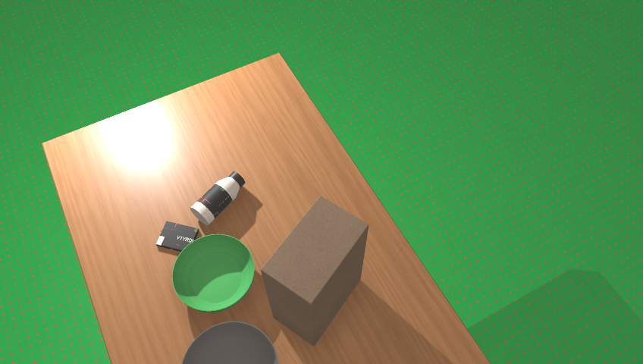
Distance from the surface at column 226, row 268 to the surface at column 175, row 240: 10.3 cm
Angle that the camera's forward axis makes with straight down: 32°
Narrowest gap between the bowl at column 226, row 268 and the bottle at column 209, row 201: 3.2 cm
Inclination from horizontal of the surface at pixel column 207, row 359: 33°
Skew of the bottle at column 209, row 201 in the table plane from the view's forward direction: 39°
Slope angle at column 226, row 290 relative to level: 0°
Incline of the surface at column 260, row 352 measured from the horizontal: 36°
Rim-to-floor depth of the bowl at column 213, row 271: 3.4 cm
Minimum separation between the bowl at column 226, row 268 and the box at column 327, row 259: 5.0 cm
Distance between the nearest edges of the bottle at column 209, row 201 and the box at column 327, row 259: 18.1 cm
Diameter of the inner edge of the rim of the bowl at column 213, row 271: 12.8 cm
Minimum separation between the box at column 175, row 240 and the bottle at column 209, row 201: 1.4 cm
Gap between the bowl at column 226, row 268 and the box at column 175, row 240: 1.4 cm
